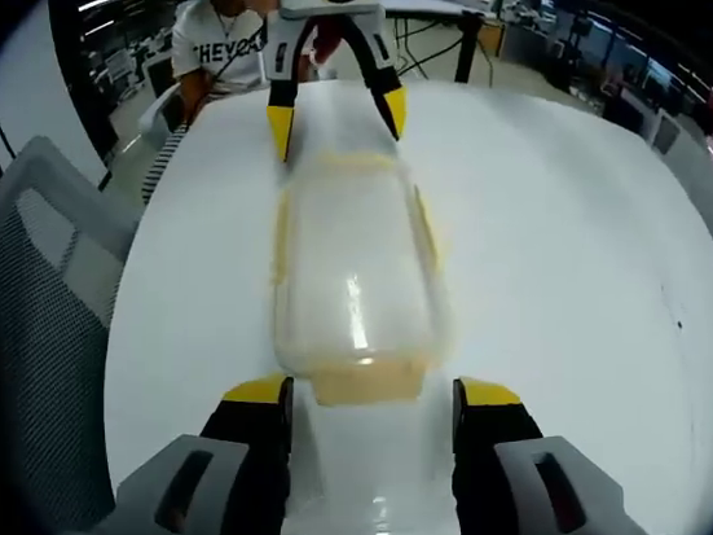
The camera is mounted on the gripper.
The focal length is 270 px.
Question: 70 millimetres: is the spot at (492, 369) farther than that from the camera?
Options: No | Yes
Answer: Yes

Question: Is the separation between the spot at (434, 254) and the camera under 100 millimetres?
Options: No | Yes
Answer: No

Question: the depth at the spot at (146, 218)?
Options: 664 millimetres | 385 millimetres | 223 millimetres
Answer: 223 millimetres

